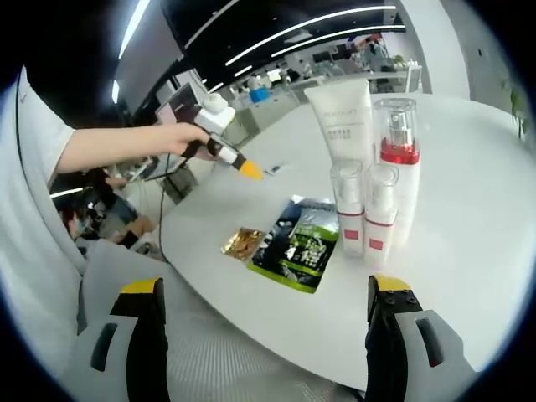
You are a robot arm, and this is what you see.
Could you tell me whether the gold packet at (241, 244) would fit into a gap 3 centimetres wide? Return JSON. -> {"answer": false}
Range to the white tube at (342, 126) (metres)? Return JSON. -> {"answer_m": 0.137}
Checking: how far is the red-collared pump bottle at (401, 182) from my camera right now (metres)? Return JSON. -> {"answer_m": 0.120}
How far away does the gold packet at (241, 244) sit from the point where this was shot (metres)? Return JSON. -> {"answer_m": 0.300}
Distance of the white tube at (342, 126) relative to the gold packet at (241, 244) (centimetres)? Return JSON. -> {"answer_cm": 24.1}
